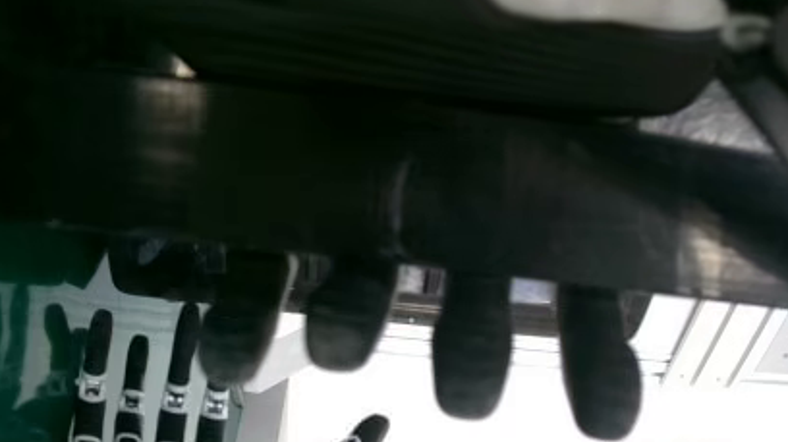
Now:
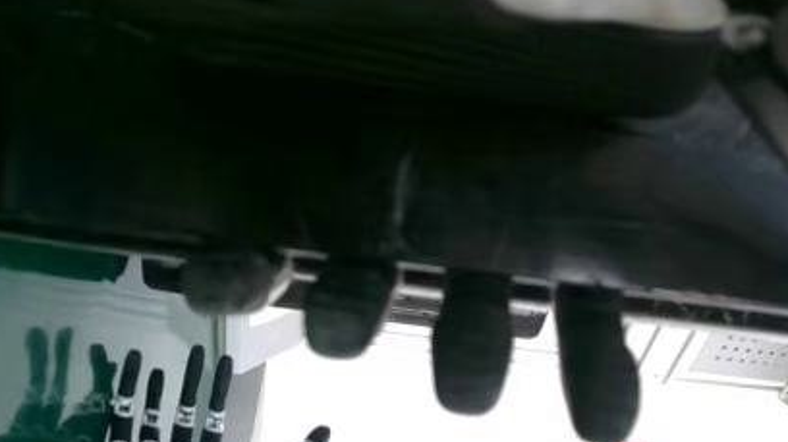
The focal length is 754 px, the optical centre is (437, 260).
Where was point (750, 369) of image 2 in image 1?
out of view
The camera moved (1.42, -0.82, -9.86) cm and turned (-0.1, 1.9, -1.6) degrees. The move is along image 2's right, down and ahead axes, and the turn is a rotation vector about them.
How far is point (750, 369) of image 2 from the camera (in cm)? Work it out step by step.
Match in image 1: out of view, so can't triangulate
Depth ~ 94.6 cm
